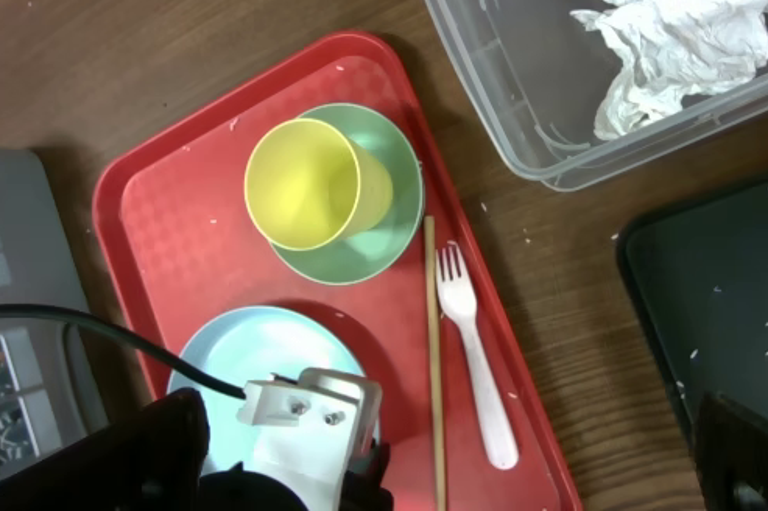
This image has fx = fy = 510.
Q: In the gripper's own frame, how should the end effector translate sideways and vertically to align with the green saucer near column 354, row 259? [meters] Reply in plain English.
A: Aligning the claw with the green saucer near column 354, row 259 in the end effector's frame takes 0.065m to the left and 0.089m down.
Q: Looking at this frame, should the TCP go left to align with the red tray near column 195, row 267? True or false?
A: True
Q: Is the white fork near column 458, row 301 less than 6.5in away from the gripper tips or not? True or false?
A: False
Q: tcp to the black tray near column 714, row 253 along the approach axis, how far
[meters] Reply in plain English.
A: The approach-axis offset between the TCP and the black tray near column 714, row 253 is 0.215m.
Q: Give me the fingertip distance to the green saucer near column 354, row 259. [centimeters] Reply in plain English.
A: Right now, the green saucer near column 354, row 259 is 25.5cm from the gripper tips.
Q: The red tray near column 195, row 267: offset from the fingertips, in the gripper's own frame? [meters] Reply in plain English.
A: In the end effector's own frame, reaching the red tray near column 195, row 267 takes a move of 0.212m to the left, 0.130m down and 0.293m forward.
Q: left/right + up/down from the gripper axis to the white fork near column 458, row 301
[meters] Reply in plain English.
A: In the gripper's own frame, pointing the fingers straight at the white fork near column 458, row 301 calls for a shift of 0.006m to the right and 0.121m down.
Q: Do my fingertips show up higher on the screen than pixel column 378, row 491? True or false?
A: True.
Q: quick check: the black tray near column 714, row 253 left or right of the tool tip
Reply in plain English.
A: The black tray near column 714, row 253 is positioned to the gripper's right.
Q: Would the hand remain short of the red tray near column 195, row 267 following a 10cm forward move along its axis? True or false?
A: True
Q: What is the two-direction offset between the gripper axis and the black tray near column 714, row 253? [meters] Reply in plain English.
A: The alignment correction needed for the black tray near column 714, row 253 in the gripper's frame is 0.168m to the right and 0.076m down.
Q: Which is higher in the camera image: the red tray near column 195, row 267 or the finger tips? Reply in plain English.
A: In the camera image, the red tray near column 195, row 267 appears higher than the finger tips.
